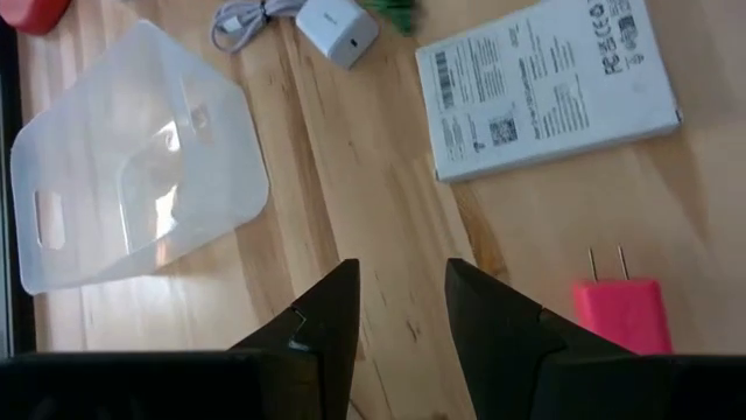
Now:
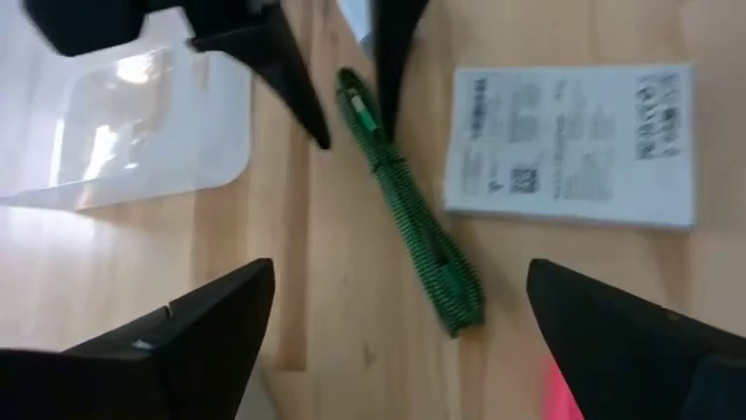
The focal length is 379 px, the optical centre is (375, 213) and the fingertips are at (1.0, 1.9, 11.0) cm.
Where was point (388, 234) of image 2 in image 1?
[396, 217]
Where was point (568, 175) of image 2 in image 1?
[542, 114]
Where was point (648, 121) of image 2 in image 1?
[607, 36]
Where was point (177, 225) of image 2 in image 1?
[228, 264]
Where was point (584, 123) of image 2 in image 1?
[545, 58]
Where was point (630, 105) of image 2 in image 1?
[587, 24]
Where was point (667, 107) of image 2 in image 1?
[621, 17]
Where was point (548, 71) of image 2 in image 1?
[500, 22]
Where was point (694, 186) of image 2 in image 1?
[669, 83]
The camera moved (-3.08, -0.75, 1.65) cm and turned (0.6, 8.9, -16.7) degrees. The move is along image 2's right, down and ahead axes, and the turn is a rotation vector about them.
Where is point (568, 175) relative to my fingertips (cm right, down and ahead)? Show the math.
In image 1: (542, 114)
Lens distortion: small
With the camera's turn undone = (542, 114) rotated by (-0.6, -8.9, 16.7) degrees = (495, 165)
Parallax in x = 495 - 568 = -73 px
Pixels from centre = 495 - 375 = 120 px
Depth = (focal length * move right - pixels from centre * move ahead) / parallax = (379 * (-3.08) - 120 * 1.65) / (-73) = (-1167.32 - 198) / (-73) = -1365.32 / (-73) = 18.7 cm
Right of the camera = (x - centre x) * depth / focal length = (568 - 375) * 18.7 / 379 = 9.5 cm
Down from the camera = (y - centre y) * depth / focal length = (175 - 213) * 18.7 / 379 = -1.9 cm
From the fingertips = (right, down, depth) - fingertips = (9.5, -1.9, 18.7) - (1.0, 1.9, 11.0) = (8.5, -3.8, 7.7) cm
Would the fingertips close on that exact spot? no
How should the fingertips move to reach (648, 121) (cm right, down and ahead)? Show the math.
In image 1: (607, 36)
Lens distortion: small
With the camera's turn undone = (607, 36) rotated by (-0.6, -8.9, 16.7) degrees = (568, 115)
Parallax in x = 568 - 648 = -80 px
Pixels from centre = 568 - 375 = 193 px
Depth = (focal length * move right - pixels from centre * move ahead) / parallax = (379 * (-3.08) - 193 * 1.65) / (-80) = (-1167.32 - 318.45) / (-80) = -1485.77 / (-80) = 18.6 cm
Right of the camera ~ 13.6 cm
Down from the camera ~ -4.5 cm
From the fingertips = (right, down, depth) - fingertips = (13.6, -4.5, 18.6) - (1.0, 1.9, 11.0) = (12.6, -6.4, 7.6) cm
Would the fingertips close on that exact spot? no
